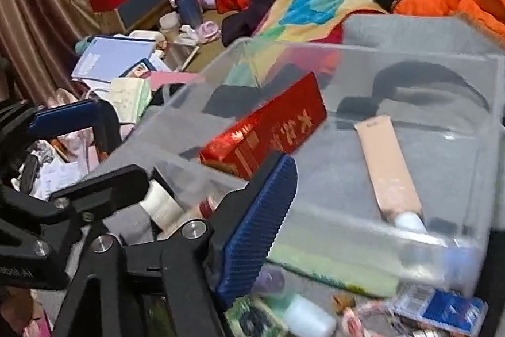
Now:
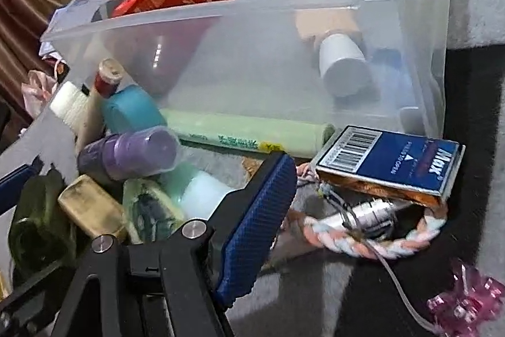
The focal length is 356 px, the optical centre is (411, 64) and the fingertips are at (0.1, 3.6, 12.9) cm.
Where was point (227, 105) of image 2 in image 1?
[321, 251]
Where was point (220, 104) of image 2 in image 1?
[315, 249]
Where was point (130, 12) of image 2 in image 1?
[232, 158]
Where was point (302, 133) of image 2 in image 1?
[379, 281]
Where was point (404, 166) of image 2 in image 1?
[450, 315]
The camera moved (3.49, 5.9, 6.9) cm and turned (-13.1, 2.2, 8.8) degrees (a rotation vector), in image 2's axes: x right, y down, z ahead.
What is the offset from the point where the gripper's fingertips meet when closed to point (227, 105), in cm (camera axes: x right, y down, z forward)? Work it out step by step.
In image 1: (321, 251)
Lens distortion: too large to triangulate
Depth ≈ 14.6 cm
Right of the camera ≈ -8.4 cm
Down from the camera ≈ 1.9 cm
From the fingertips = (right, down, depth) - fingertips = (-8.4, 1.9, 14.6) - (0.1, 3.6, 12.9) = (-8.5, -1.7, 1.7) cm
Would the fingertips close on that exact spot? no
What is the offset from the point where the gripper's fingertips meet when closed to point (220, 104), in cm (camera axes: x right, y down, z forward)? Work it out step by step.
In image 1: (315, 249)
Lens distortion: too large to triangulate
Depth ≈ 14.8 cm
Right of the camera ≈ -8.9 cm
Down from the camera ≈ 1.9 cm
From the fingertips = (right, down, depth) - fingertips = (-8.9, 1.9, 14.8) - (0.1, 3.6, 12.9) = (-9.0, -1.7, 1.9) cm
Would the fingertips close on that exact spot? no
